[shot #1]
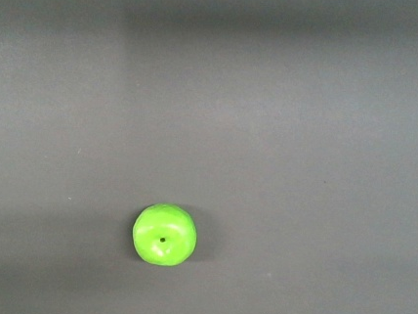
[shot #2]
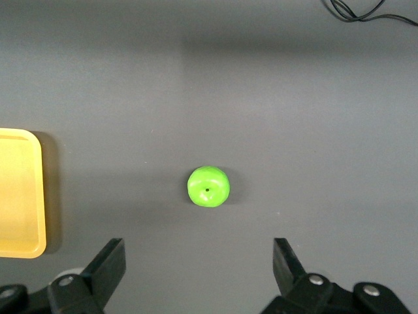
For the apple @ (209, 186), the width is 79 millimetres.
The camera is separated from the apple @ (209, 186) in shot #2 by 451 millimetres.
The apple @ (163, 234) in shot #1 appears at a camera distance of 448 millimetres.
